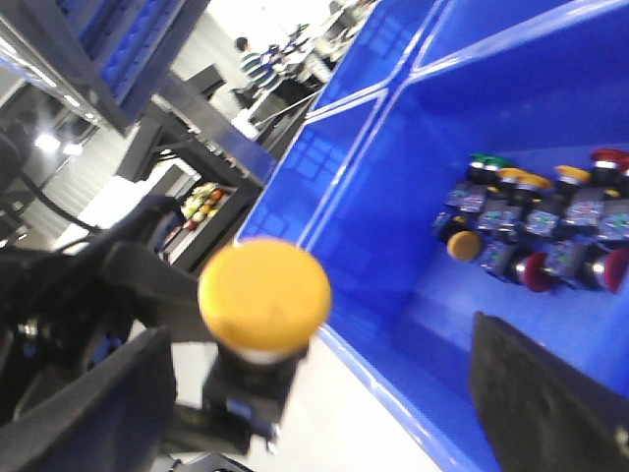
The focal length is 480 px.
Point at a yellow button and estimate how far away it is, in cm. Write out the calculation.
Location: (265, 292)
Edge pixels: (198, 290), (330, 299)
Size in the image = √((330 − 198)² + (299 − 290)²) = 132 px
Real size ≈ 4.2 cm
Distance = focal length × real size / size in the image = 480 × 4.2 / 132 = 15.3 cm
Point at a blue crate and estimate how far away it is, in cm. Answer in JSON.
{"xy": [534, 93], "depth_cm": 47.6}
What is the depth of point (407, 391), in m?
0.353
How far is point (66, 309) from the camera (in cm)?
20.0
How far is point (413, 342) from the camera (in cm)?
59.5
